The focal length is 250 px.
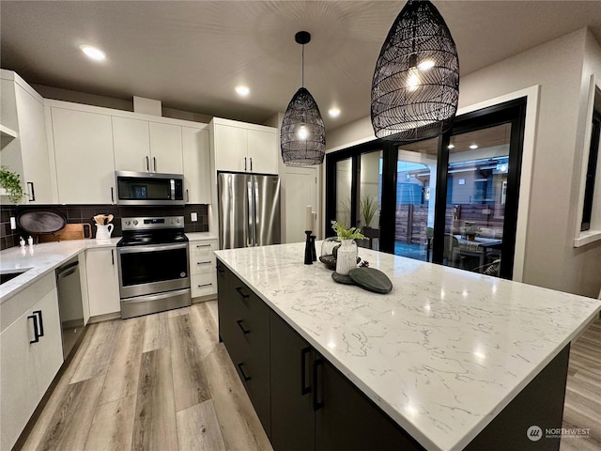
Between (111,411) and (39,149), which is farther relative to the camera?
(39,149)

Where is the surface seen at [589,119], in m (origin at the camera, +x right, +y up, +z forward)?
(2.37, 0.87, 2.07)

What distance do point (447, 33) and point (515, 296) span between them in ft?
3.92

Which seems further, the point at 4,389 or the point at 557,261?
the point at 557,261

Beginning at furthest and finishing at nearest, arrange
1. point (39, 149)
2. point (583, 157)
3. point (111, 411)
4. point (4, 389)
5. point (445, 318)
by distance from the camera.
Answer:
1. point (39, 149)
2. point (583, 157)
3. point (111, 411)
4. point (4, 389)
5. point (445, 318)

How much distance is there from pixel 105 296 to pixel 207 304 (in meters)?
1.09

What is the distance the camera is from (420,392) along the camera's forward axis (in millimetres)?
589

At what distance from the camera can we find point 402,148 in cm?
349

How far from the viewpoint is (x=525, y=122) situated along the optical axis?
223cm

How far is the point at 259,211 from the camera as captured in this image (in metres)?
3.54

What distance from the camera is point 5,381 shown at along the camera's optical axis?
1.22 meters

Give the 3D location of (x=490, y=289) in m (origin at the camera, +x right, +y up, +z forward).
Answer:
(0.95, -0.32, 1.27)

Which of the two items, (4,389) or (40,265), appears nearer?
(4,389)

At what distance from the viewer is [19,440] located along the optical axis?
139 centimetres

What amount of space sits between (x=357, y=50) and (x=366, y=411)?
262cm

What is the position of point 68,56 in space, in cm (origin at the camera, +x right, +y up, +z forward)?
(-211, 153, 229)

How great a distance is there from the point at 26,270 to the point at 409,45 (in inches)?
101

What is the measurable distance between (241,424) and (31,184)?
281cm

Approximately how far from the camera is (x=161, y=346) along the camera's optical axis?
2.32 meters

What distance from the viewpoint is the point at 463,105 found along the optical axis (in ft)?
8.82

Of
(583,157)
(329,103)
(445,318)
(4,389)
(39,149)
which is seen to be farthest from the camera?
(329,103)

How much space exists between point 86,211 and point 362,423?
3.76 m

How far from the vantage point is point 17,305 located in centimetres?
135
